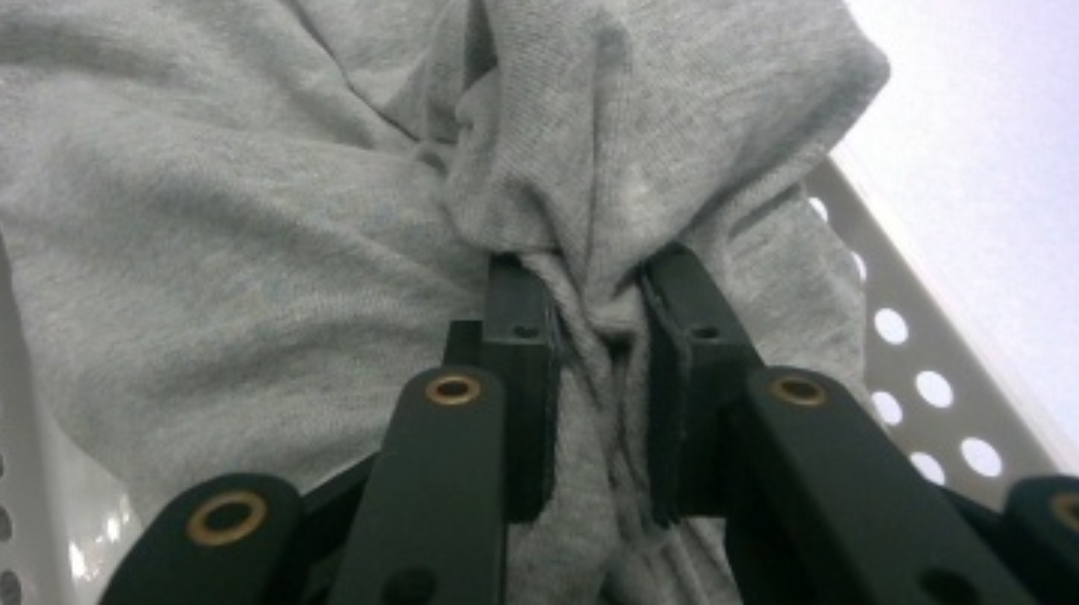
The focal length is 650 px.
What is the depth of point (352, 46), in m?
0.178
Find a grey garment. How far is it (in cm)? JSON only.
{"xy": [555, 79], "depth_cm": 9.3}
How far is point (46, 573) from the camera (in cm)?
15.5
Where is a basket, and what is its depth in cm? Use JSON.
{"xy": [16, 522], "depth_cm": 15.1}
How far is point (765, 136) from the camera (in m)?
0.102
